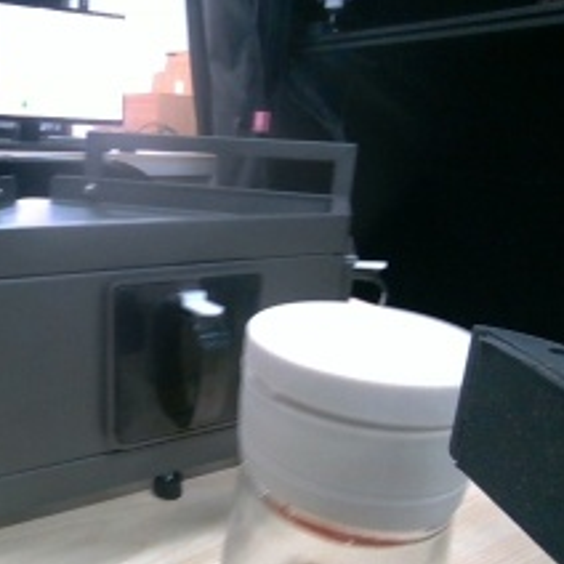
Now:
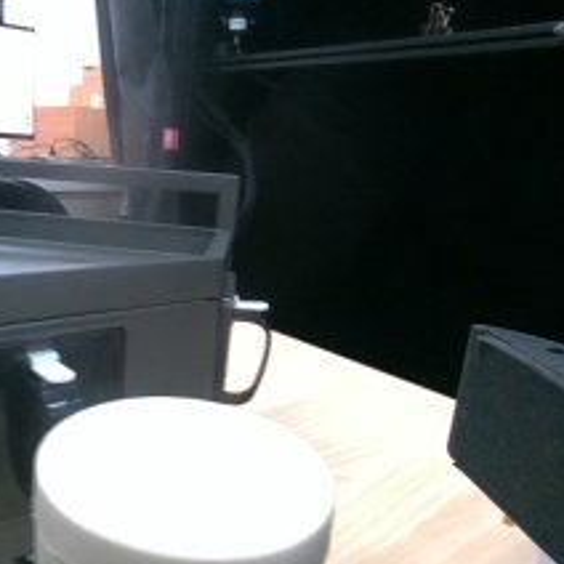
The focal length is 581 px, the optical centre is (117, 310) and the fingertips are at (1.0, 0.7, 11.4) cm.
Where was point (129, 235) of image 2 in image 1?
[253, 201]
